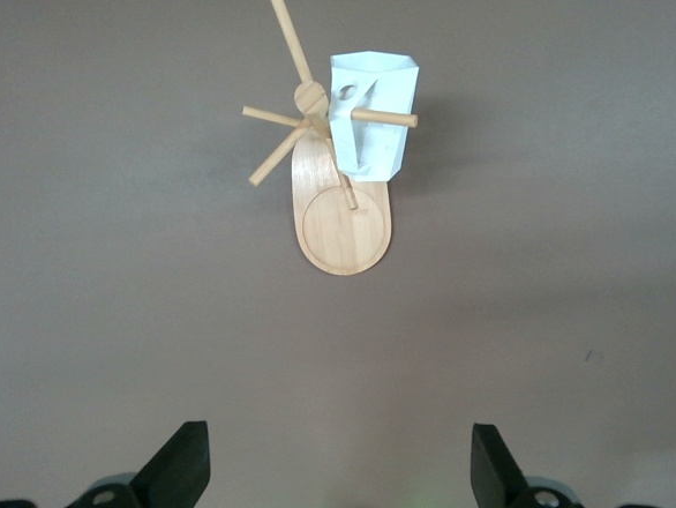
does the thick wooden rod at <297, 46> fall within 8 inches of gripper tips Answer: No.
